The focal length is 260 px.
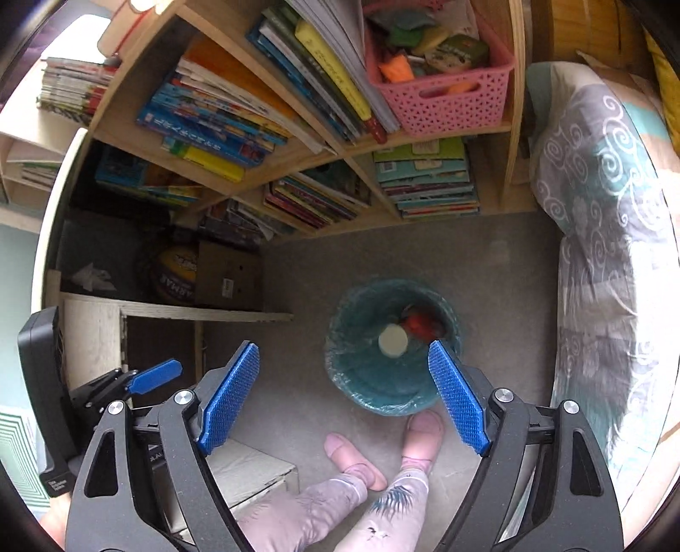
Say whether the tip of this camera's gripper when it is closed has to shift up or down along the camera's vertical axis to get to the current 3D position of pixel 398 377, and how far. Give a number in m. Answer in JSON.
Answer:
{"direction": "down", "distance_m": 0.191}

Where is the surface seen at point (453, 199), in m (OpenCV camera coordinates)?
(0.270, -0.189, 0.579)

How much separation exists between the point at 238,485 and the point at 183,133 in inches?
37.78

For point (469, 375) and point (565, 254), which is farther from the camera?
point (565, 254)

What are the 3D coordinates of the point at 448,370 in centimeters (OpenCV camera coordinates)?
(4.2, 3.8, 9.3)

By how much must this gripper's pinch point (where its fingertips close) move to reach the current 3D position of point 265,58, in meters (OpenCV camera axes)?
(-0.091, -0.292, 0.086)

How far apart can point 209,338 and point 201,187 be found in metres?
0.723

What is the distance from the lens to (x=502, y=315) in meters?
0.575

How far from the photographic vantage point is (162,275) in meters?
0.635

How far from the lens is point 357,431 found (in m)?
0.693

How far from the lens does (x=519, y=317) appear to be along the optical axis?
55.2 centimetres

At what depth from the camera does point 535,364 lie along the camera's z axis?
509mm

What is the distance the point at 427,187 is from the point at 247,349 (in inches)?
21.54

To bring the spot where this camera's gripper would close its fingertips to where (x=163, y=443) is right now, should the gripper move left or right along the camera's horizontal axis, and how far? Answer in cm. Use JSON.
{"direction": "left", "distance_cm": 5.2}

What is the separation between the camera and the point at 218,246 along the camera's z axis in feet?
2.470

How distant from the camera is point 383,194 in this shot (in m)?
0.572

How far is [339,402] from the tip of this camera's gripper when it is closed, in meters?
0.699

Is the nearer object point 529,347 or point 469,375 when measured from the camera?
point 469,375

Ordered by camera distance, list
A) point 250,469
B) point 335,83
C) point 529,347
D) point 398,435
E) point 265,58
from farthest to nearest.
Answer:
point 250,469, point 398,435, point 529,347, point 335,83, point 265,58

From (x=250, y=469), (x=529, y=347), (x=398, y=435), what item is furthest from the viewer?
(x=250, y=469)

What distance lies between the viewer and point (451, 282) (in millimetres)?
651

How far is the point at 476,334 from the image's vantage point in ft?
1.964

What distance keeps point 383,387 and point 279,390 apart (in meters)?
0.484

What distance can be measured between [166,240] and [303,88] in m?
0.727

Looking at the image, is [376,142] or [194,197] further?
[194,197]

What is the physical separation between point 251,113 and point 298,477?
1104 millimetres

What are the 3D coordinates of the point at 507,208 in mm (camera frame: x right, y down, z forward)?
(448, -185, 593)
